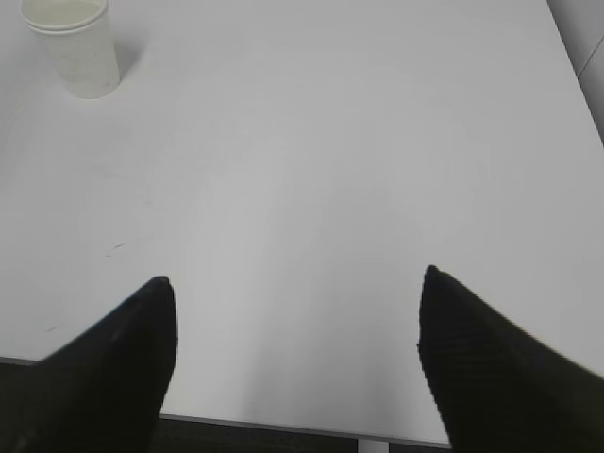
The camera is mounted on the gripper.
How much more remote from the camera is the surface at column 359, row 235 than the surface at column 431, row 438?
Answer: around 3.4in
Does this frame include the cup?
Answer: yep
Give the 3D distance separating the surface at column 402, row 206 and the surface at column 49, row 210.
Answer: around 11.8in
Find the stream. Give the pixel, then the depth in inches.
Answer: not in the image
